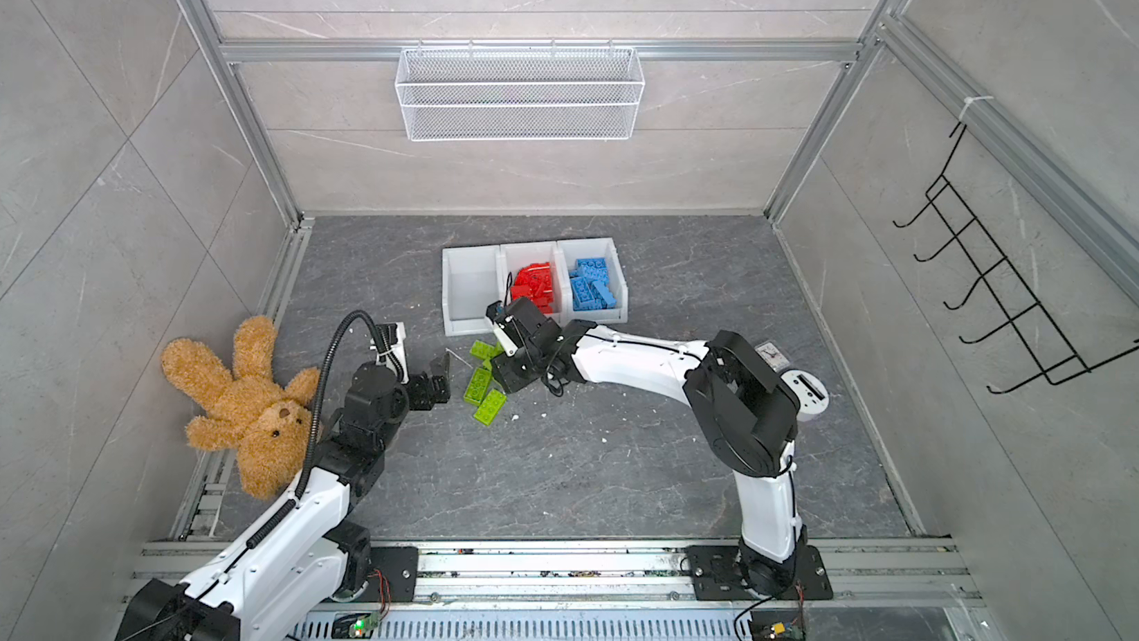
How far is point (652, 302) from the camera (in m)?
1.071
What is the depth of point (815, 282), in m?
1.137
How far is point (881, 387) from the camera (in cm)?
93.0
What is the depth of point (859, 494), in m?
0.828
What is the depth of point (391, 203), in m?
1.259
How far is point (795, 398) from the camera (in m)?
0.538
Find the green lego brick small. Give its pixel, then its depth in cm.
(488, 412), 90.8 cm
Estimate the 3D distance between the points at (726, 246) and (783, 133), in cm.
27.3
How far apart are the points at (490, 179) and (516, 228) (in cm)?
13.1
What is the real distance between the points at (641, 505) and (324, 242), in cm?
86.1
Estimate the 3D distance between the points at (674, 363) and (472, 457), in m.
0.456
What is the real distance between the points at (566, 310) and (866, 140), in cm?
65.9
